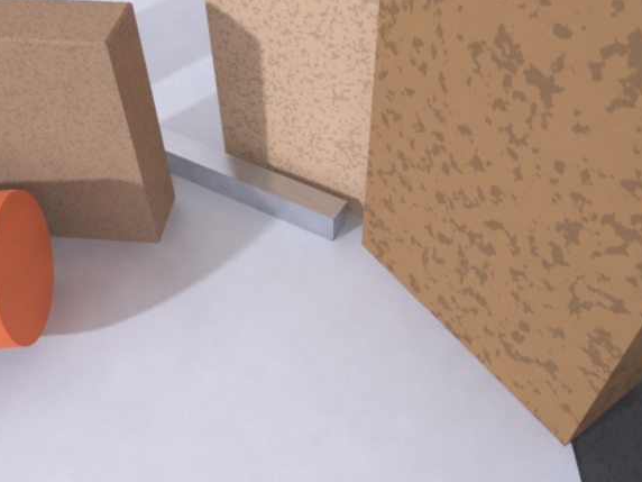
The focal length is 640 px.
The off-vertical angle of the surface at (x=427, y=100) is 0°.
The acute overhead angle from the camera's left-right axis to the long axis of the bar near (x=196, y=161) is 30°.
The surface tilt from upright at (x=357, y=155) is 0°.
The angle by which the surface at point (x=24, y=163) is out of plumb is 0°.
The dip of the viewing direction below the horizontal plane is 48°.
